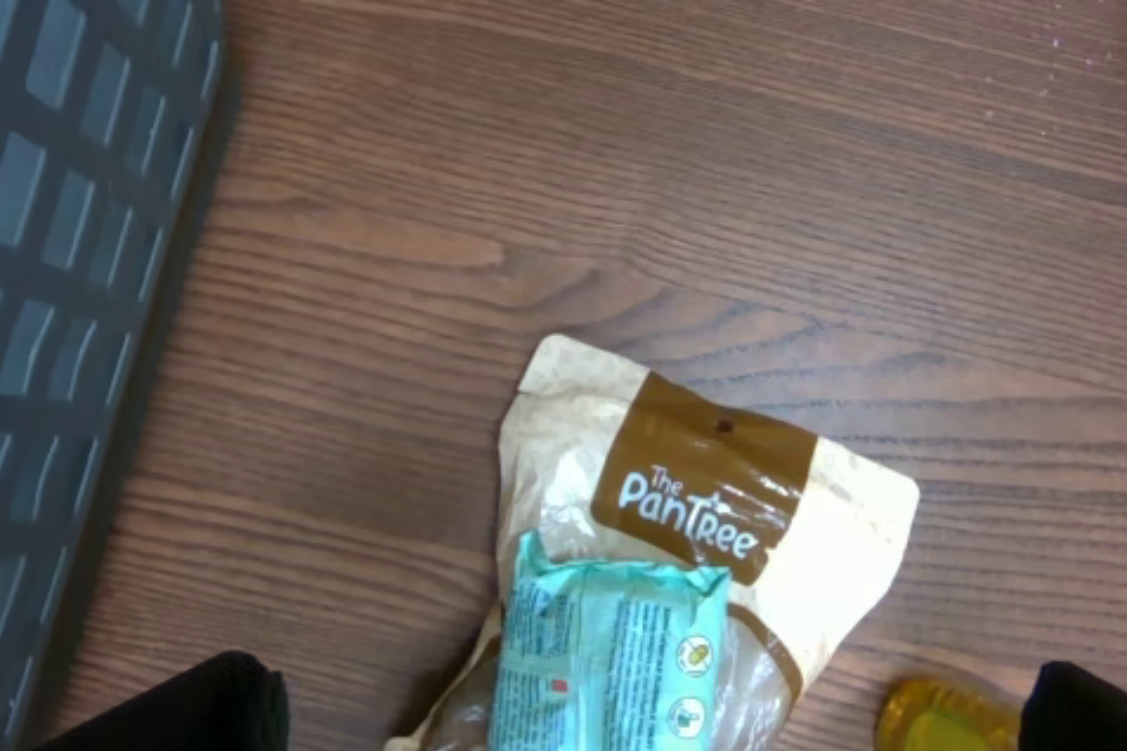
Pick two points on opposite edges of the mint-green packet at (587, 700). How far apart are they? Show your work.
Physical size: about 7.1 cm
Edges: (494, 689), (713, 715)
Size in the image = sqrt((713 - 494)^2 + (715 - 689)^2) = 221 px
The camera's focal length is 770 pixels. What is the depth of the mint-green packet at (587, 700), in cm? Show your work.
Depth = focal length * physical size / size in the image = 770 * 7.1 / 221 = 24.7 cm
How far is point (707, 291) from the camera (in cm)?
31.3
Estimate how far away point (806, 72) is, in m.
0.32
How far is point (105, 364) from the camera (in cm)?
24.2
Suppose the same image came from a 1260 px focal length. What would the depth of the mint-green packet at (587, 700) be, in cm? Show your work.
Depth = focal length * physical size / size in the image = 1260 * 7.1 / 221 = 40.5 cm
